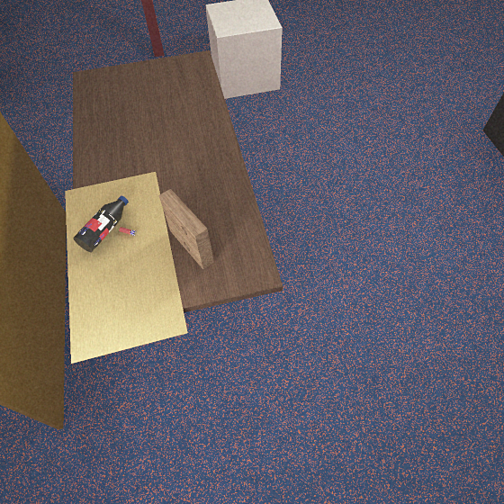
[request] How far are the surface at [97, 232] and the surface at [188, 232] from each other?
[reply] 30 centimeters
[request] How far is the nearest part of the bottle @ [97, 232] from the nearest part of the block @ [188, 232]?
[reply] 15 centimeters
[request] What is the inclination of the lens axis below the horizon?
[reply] 57°
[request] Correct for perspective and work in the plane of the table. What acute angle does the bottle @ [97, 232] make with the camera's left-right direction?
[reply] 61°
